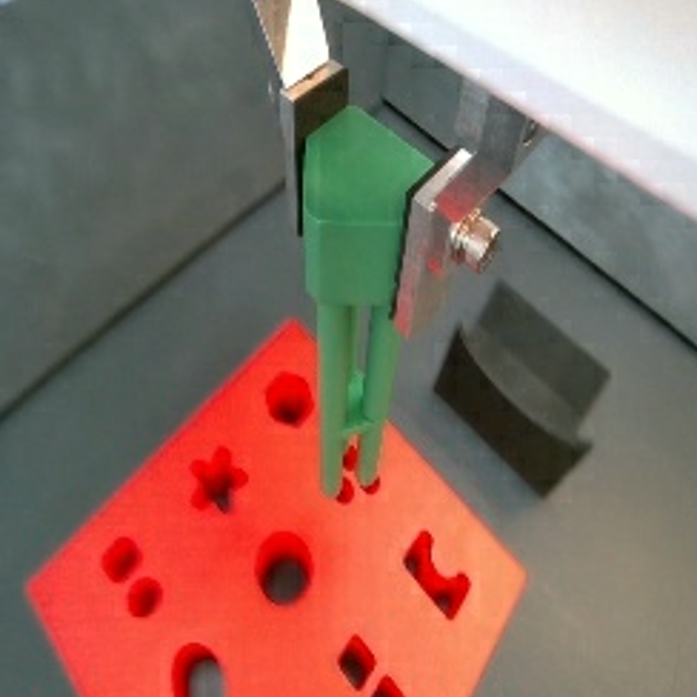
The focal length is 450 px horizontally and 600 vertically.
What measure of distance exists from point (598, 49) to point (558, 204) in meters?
0.491

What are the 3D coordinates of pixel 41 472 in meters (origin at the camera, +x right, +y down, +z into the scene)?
(-0.246, 0.075, 0.347)

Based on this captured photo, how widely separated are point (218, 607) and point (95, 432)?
173 millimetres

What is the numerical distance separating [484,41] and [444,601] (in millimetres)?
311

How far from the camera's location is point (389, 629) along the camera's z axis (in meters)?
0.281

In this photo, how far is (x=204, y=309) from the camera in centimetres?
43.1

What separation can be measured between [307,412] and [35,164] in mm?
275

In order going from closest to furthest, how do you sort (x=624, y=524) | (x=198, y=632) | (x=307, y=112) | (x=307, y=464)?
(x=307, y=112) < (x=198, y=632) < (x=307, y=464) < (x=624, y=524)

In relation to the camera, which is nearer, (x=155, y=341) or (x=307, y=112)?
(x=307, y=112)

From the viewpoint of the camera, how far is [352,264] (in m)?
0.139

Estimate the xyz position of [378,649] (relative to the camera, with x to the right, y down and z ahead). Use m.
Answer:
(0.018, 0.139, 0.275)

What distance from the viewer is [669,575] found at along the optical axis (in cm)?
36.7

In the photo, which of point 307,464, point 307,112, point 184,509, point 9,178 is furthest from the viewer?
point 9,178

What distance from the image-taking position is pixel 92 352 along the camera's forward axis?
0.398m

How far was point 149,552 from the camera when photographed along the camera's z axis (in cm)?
28.4

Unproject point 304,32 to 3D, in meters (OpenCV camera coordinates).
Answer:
(-0.014, -0.073, 0.136)

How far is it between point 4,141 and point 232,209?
202mm

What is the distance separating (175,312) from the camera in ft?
1.396

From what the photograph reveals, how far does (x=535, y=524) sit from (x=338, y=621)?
0.187 meters

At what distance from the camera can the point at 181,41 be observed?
43.0 cm

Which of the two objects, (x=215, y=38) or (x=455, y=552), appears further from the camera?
(x=215, y=38)

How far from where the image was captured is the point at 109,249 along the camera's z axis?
403 mm

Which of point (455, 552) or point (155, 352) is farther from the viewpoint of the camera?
point (155, 352)
